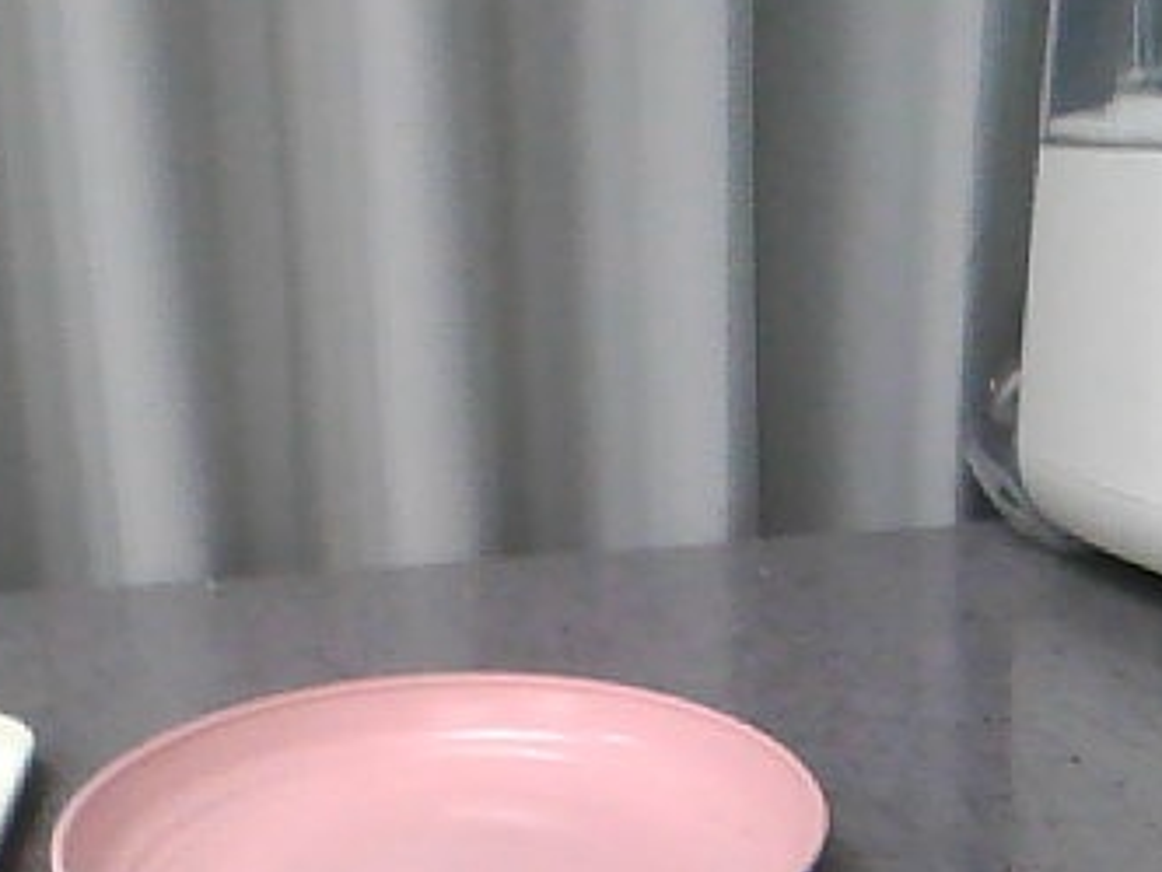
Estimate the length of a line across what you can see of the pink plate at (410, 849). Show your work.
Actual size ≈ 19.3 cm
Edge pixels: (54, 842), (820, 858)
Apparent size = √((820 - 54)² + (858 - 842)²) = 766 px
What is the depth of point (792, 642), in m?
0.648
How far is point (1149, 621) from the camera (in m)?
0.643
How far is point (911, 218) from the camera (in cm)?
79.6
